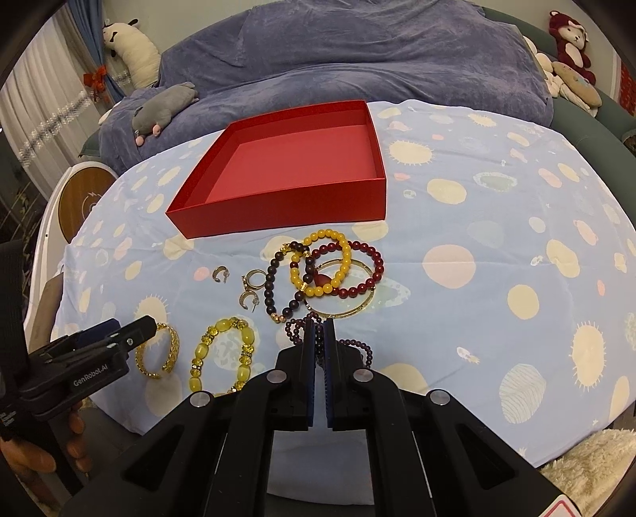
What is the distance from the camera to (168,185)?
388 millimetres

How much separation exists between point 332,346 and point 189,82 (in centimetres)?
164.0

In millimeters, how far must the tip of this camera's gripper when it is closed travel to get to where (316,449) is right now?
87

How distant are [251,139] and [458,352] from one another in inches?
17.61

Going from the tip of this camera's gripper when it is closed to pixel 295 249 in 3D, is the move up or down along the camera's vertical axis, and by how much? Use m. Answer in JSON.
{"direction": "up", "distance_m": 0.053}

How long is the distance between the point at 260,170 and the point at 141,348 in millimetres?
284

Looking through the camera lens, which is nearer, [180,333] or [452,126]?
[180,333]

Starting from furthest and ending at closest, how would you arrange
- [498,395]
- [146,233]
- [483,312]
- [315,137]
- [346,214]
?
[315,137], [146,233], [346,214], [483,312], [498,395]

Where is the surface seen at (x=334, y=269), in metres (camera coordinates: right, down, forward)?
(0.013, 0.001, 0.214)

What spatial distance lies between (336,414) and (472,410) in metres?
0.13

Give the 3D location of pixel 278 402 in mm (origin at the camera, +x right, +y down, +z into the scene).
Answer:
(-13, 43, 70)

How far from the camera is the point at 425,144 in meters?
0.31

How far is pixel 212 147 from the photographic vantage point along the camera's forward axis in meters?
0.32

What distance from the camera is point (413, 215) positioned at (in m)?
0.23

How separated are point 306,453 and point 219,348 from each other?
11.3 centimetres

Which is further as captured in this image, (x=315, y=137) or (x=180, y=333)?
(x=315, y=137)

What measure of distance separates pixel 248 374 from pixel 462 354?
0.531 ft

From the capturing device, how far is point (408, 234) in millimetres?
220

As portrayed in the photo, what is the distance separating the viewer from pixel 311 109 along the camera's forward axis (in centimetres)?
34.9

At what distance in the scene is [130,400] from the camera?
168 millimetres

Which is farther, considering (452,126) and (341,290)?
(452,126)

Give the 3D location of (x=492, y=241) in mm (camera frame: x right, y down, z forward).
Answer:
(168, -25, 196)

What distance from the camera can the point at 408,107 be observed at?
38.3cm

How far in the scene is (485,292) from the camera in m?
0.17

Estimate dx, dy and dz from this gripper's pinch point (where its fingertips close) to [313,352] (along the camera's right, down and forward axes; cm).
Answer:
(-0.4, -0.2, -3.2)

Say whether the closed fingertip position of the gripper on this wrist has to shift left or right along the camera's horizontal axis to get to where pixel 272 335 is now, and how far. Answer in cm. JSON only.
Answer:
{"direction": "left", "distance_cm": 3.9}

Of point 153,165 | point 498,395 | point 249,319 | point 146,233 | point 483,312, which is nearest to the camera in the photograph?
point 498,395
